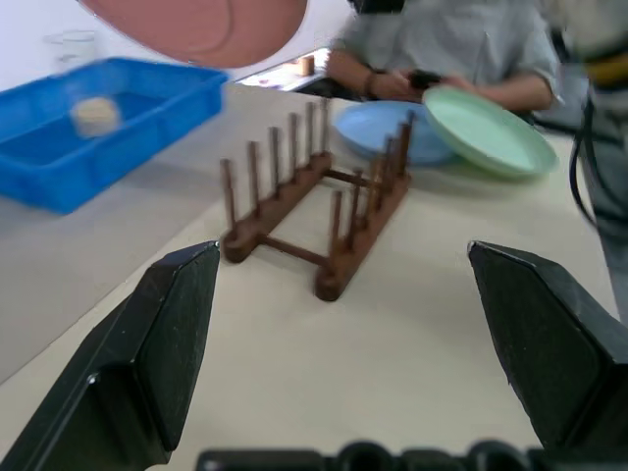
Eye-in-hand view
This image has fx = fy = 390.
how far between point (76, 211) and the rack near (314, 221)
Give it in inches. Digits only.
10.4
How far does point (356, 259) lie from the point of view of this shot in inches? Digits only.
13.6
